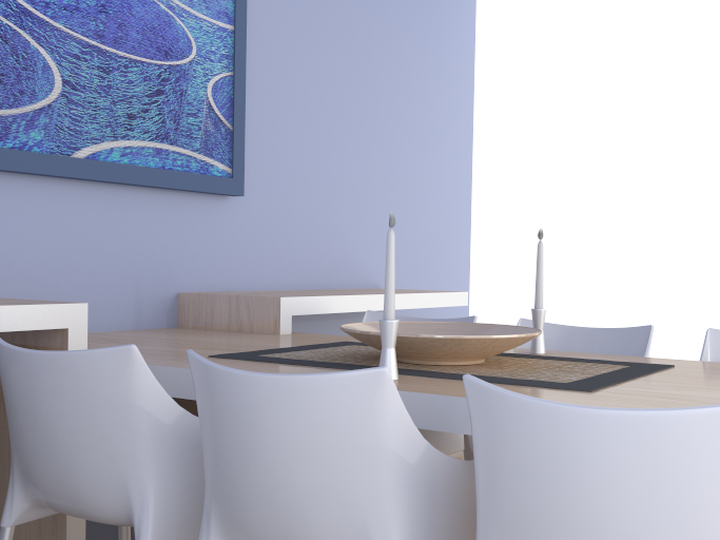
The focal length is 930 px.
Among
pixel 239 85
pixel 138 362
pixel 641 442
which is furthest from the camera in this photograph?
pixel 239 85

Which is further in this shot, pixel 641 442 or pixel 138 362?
pixel 138 362

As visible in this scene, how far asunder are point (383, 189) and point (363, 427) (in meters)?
2.94

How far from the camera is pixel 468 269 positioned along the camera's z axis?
5.09 meters

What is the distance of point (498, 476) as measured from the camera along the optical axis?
136cm

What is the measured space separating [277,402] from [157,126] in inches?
71.4

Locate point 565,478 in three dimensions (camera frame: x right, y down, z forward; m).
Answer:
(0.28, 0.29, 1.26)

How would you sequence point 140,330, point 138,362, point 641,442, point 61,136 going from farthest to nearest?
point 140,330 → point 61,136 → point 138,362 → point 641,442

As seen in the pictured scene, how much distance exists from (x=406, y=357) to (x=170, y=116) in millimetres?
1429

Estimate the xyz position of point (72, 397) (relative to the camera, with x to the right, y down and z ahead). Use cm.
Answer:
(-56, 25, 185)

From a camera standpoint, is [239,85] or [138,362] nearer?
[138,362]

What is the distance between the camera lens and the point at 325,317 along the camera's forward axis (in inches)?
159

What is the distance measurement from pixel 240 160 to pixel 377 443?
2.12 metres

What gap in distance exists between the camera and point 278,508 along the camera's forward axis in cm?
159

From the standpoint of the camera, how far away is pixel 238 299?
3.16 meters

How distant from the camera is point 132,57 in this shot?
120 inches

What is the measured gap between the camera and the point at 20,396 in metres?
1.94

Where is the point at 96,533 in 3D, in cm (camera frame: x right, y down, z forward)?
(-85, 85, 304)

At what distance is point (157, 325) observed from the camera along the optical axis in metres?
3.24

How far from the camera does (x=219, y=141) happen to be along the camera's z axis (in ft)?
11.1

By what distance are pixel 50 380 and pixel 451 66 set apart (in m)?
3.45

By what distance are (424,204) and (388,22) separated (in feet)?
2.94

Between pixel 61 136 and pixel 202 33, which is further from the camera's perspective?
pixel 202 33
